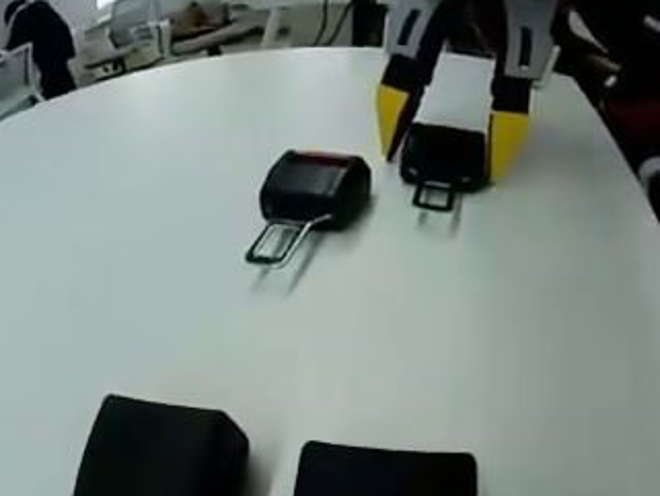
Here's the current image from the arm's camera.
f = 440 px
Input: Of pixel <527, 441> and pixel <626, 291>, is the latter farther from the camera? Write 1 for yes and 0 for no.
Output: 1
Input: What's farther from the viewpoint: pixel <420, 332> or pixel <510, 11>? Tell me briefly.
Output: Looking at pixel <420, 332> and pixel <510, 11>, the one further back is pixel <510, 11>.
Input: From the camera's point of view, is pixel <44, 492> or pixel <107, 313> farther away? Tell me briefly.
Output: When pixel <107, 313> and pixel <44, 492> are compared by camera distance, the farther is pixel <107, 313>.
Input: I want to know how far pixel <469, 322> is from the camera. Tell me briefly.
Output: The camera is separated from pixel <469, 322> by 17.3 cm.
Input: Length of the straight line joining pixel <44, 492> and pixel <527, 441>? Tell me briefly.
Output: The Euclidean distance from pixel <44, 492> to pixel <527, 441> measures 18.7 cm.
